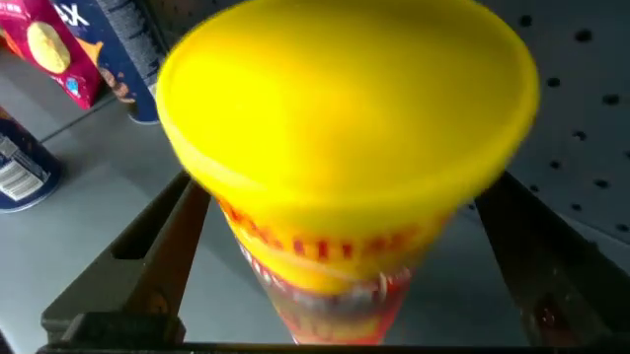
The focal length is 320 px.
<question>Which is farther out, the surface at (79, 304) or the surface at (77, 175)?</question>
<answer>That would be the surface at (77, 175).</answer>
<question>Depth reading at the surface at (52, 272)?</question>
<answer>26.1 cm from the camera.</answer>
<question>Which is the closer of the two, the surface at (221, 305) or the surface at (127, 106)?</question>
<answer>Closer: the surface at (221, 305)</answer>
